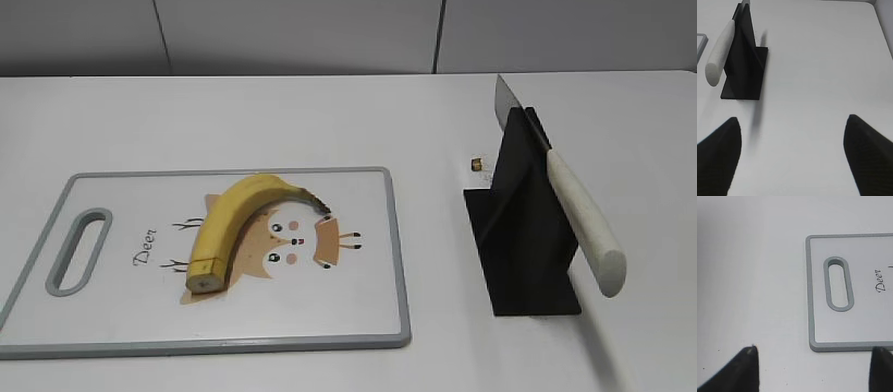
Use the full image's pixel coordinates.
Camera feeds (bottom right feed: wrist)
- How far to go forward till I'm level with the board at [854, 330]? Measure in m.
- Estimated 0.255 m.
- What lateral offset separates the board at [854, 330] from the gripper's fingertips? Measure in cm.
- Roughly 5.9 cm right.
